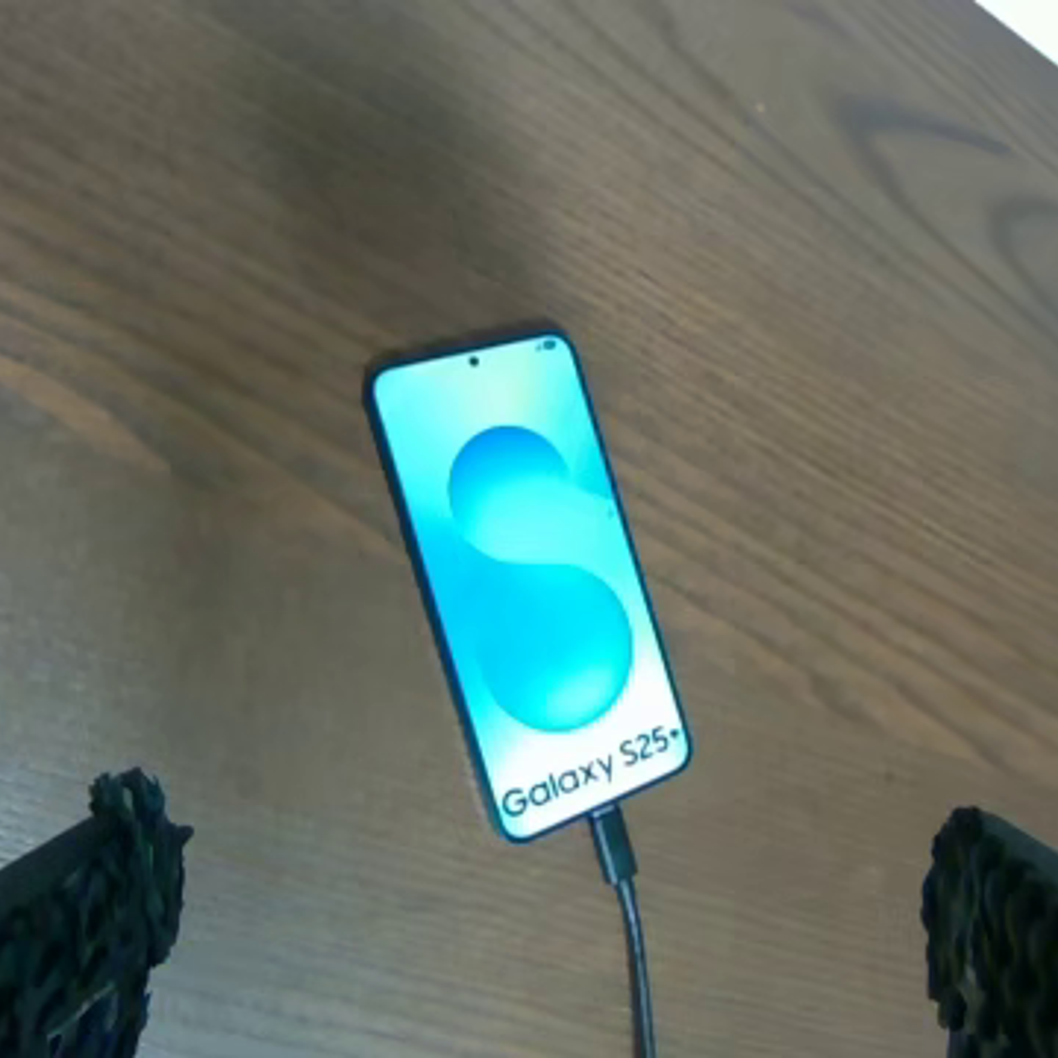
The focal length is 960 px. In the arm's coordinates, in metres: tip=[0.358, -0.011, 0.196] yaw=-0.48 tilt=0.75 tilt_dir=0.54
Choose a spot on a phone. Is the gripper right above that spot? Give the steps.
Phone: pixel (492, 445)
Going straight down, the gripper lands at: (237, 749)
Gap right in the picture ≈ 0.071 m
Gap up in the picture ≈ 0.096 m
Picture right, in the arm's axes = (cos(yaw), sin(yaw)) = (cos(-0.48), sin(-0.48)) = (0.887, -0.462)
Picture up, in the arm's axes = (-sin(yaw), cos(yaw)) = (0.462, 0.887)
Move = gap right × picture right + gap up × picture up = 0.071 × (0.887, -0.462) + 0.096 × (0.462, 0.887) = (0.107, 0.052) m
New position = tip + move = (0.358, -0.011) + (0.107, 0.052) = (0.465, 0.041) m
Distance to move = √(0.107² + 0.052²) = 0.119 m
Lined up (within 0.02 m)? 0.119 ≥ 0.02, so no
